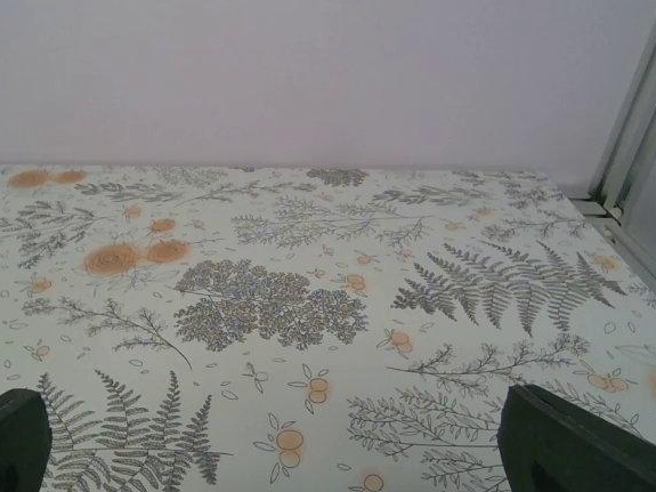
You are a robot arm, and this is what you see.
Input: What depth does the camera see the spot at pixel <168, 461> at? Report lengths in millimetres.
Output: 220 millimetres
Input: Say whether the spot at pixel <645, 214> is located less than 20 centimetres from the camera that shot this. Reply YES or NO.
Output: NO
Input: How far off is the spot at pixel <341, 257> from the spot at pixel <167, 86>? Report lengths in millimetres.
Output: 235 millimetres
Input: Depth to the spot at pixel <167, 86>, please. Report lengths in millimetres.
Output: 438 millimetres
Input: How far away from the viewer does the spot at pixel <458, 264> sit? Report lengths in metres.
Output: 0.364 metres
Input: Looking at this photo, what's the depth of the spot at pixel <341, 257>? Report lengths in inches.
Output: 14.3 inches
